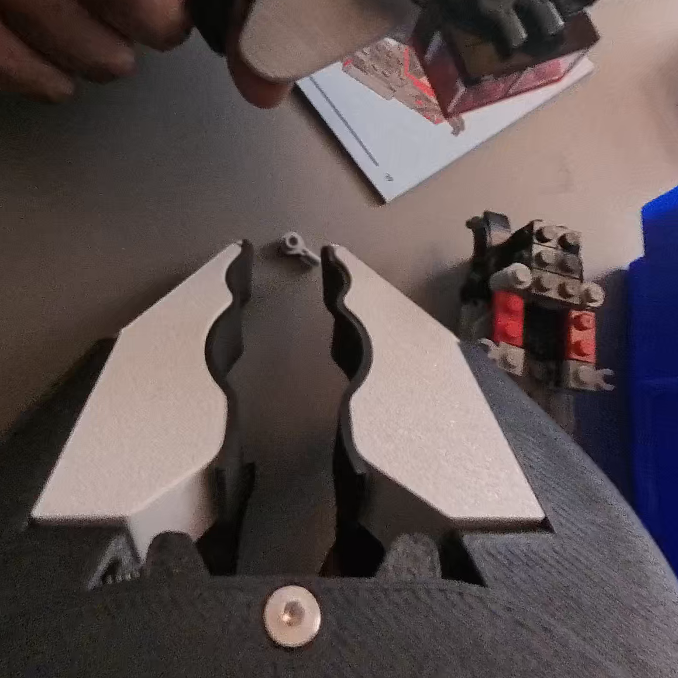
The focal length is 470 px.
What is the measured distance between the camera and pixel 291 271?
0.524 feet

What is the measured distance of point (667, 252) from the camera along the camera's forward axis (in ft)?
0.518

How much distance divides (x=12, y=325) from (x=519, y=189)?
0.616ft

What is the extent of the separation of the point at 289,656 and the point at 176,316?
0.219ft

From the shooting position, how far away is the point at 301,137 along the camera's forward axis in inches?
6.65

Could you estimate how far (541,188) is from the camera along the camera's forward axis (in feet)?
0.635

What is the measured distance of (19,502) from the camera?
0.063m

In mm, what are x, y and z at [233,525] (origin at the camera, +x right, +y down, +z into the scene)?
(-32, 53, 141)

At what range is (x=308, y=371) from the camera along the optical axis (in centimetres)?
15.6

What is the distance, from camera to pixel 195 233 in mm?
152

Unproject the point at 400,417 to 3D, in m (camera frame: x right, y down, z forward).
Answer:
(0.010, 0.012, 0.083)

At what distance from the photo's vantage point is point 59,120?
0.146 m

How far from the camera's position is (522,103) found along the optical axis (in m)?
0.197

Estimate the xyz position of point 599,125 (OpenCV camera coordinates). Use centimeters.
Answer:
(11.1, -9.4, 20.8)
